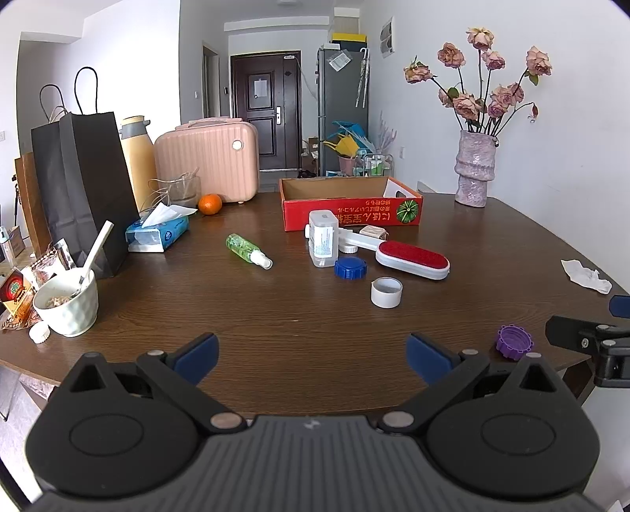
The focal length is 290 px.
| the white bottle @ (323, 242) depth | 49.2 centimeters |
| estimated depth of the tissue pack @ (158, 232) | 55.0 centimeters |
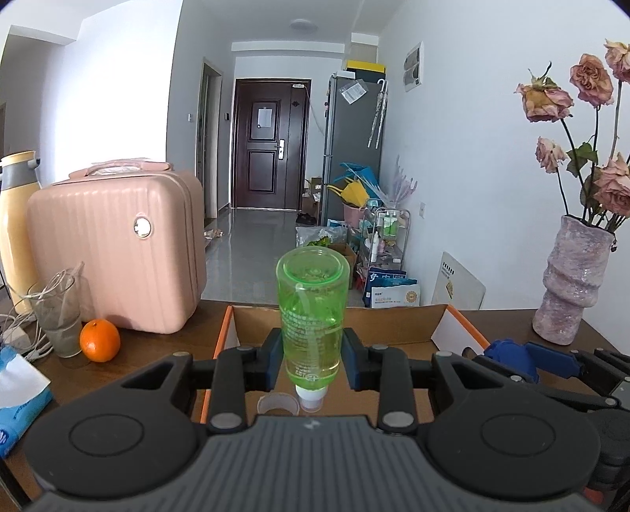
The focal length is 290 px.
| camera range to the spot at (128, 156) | 222.4 centimeters |
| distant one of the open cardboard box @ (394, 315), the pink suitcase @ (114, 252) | The open cardboard box |
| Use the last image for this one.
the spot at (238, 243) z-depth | 317.2 centimeters |
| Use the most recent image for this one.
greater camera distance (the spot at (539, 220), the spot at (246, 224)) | The spot at (246, 224) |
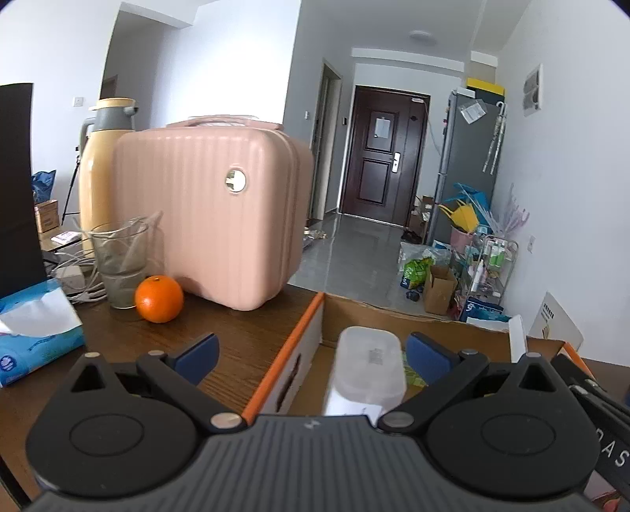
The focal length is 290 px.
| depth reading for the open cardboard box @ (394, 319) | 31.5 centimeters |
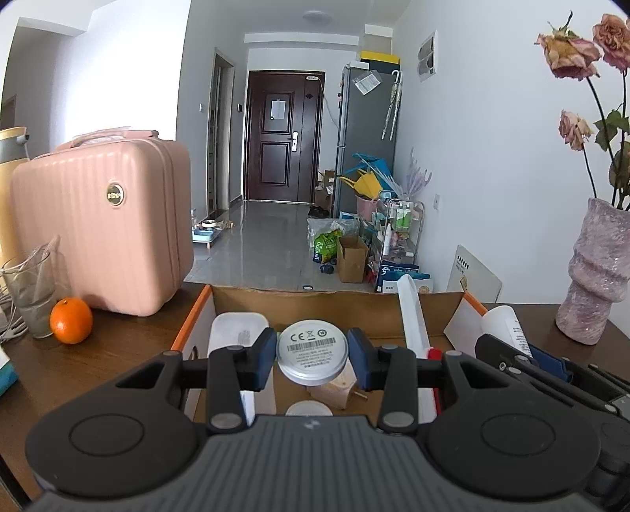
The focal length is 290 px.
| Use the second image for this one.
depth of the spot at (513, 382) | 6.8 centimeters |
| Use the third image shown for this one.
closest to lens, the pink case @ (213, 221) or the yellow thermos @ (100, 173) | The pink case |
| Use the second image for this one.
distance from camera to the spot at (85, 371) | 30.0 centimeters |
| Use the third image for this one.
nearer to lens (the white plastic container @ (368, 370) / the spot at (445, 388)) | The spot at (445, 388) |
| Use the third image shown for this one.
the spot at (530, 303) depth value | 121.6 centimeters |
